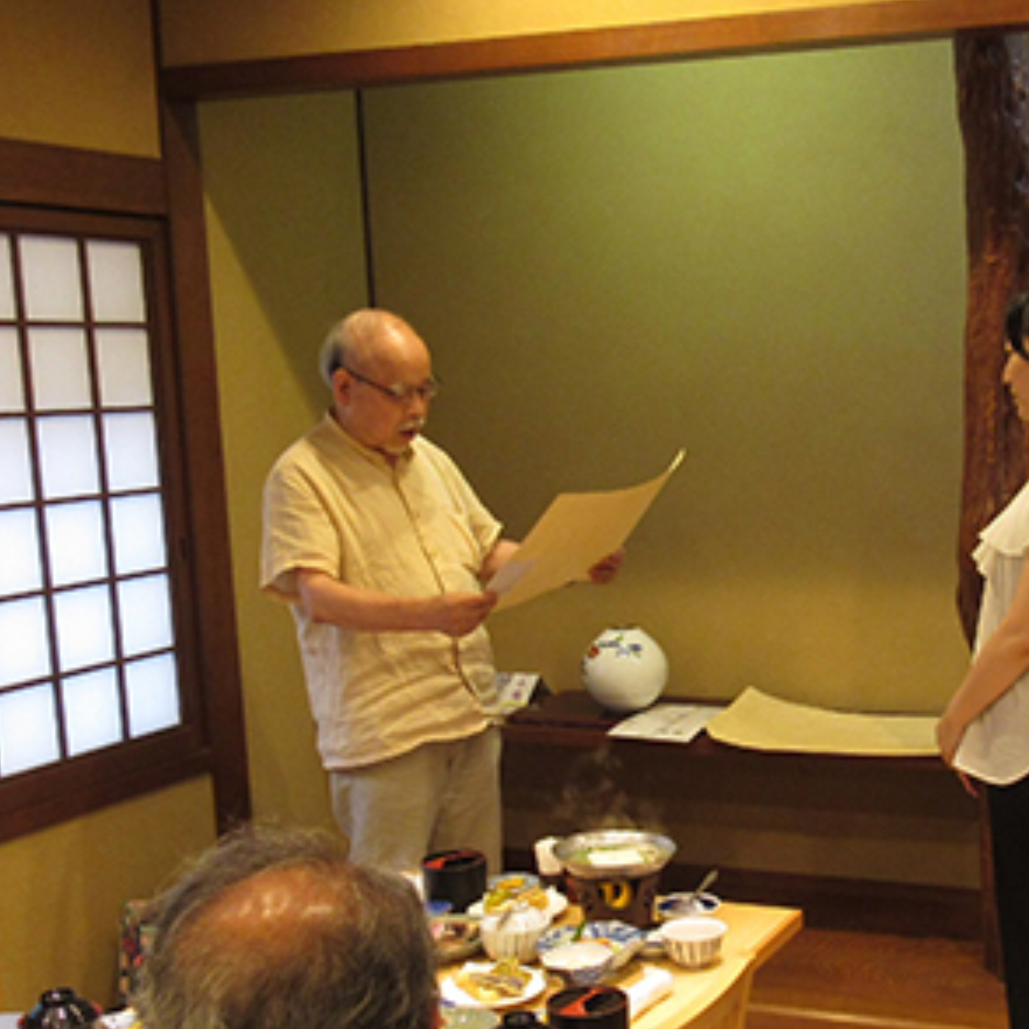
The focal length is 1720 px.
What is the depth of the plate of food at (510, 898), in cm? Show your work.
Edge pixels: (467, 910), (566, 901)
Actual size ≈ 15.2 cm
Size in pixels = √((566 - 467)² + (910 - 901)²) = 99 px
Depth = focal length · actual size / size in pixels = 1720 · 15.2 / 99 = 264.1 cm
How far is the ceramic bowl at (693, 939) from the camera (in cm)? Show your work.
Edge pixels: (660, 932), (726, 932)
Actual size ≈ 9.4 cm
Size in pixels = 726 - 660 = 66 px
Depth = focal length · actual size / size in pixels = 1720 · 9.4 / 66 = 245.0 cm
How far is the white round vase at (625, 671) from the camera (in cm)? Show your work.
Edge pixels: (625, 627), (625, 715)
Actual size ≈ 22.6 cm
Size in pixels = 715 - 627 = 88 px
Depth = focal length · actual size / size in pixels = 1720 · 22.6 / 88 = 441.7 cm
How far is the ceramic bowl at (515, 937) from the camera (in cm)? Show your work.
Edge pixels: (479, 925), (549, 925)
Actual size ≈ 9.8 cm
Size in pixels = 549 - 479 = 70 px
Depth = focal length · actual size / size in pixels = 1720 · 9.8 / 70 = 240.8 cm
